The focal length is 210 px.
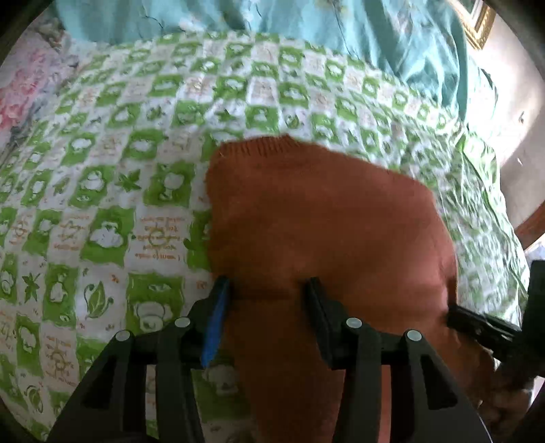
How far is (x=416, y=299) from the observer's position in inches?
4.78

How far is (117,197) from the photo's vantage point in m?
0.13

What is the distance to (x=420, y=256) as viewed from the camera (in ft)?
0.45

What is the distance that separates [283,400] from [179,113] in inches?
10.18

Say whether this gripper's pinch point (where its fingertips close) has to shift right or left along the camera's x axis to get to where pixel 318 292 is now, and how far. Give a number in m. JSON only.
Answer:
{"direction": "right", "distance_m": 0.025}

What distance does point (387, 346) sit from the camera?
65mm

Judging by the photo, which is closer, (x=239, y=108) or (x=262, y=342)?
(x=262, y=342)

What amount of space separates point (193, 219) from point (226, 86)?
17.6 cm

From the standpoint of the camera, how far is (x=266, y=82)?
22.2cm

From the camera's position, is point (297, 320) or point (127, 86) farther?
point (127, 86)

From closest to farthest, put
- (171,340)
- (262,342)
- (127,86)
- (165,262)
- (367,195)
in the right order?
(171,340)
(262,342)
(165,262)
(367,195)
(127,86)

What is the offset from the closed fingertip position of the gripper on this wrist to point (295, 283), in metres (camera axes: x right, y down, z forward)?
(0.015, -0.006, -0.019)

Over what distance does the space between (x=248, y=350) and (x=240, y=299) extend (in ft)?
0.09

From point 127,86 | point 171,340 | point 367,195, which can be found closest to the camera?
point 171,340

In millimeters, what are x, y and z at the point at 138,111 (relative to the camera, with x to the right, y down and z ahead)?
(-143, -129, 172)

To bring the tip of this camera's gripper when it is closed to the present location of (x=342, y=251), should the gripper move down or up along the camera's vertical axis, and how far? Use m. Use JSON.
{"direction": "up", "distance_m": 0.021}

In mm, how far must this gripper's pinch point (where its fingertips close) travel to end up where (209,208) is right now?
68

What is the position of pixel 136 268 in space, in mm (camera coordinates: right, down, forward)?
(-84, 24, 113)

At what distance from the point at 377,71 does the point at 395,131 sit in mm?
133

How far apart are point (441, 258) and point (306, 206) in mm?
140

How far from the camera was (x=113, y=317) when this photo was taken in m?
0.09

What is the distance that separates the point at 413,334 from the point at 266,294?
75 millimetres

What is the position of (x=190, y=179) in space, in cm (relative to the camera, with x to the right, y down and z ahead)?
(-6.2, -3.9, 15.5)

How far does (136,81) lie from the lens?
177 millimetres

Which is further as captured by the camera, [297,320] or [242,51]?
[242,51]

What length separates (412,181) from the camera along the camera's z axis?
0.17 metres

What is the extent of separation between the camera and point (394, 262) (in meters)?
0.13
